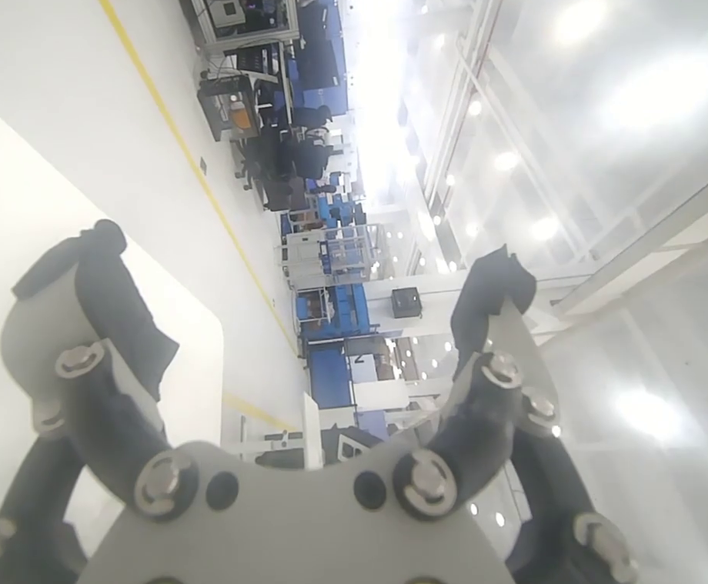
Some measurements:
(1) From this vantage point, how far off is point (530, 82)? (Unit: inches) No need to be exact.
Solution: Approximately 201 inches
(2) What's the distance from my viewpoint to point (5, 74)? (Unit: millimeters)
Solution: Approximately 818 millimeters
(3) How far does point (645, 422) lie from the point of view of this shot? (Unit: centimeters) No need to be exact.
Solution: Approximately 454 centimeters
